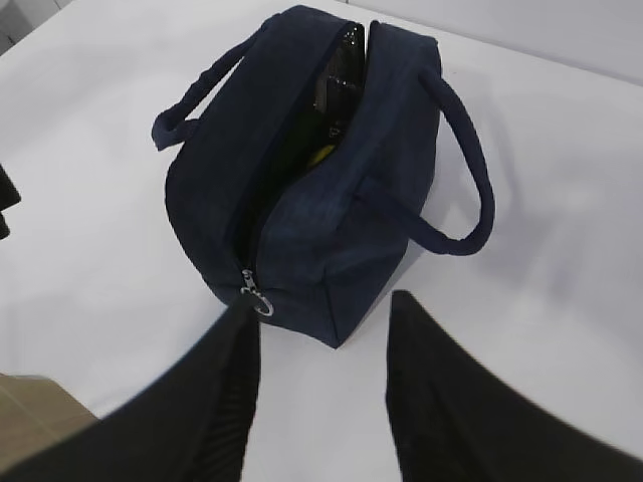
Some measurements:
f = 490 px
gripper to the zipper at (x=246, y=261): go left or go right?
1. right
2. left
2. left

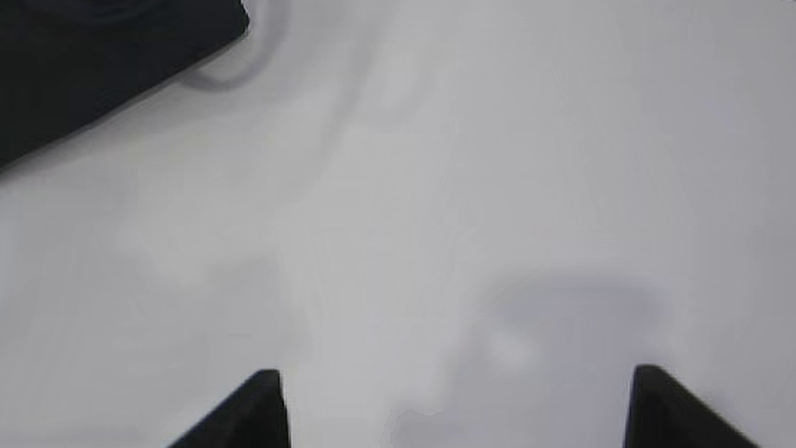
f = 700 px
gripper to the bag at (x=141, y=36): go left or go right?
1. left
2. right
1. left

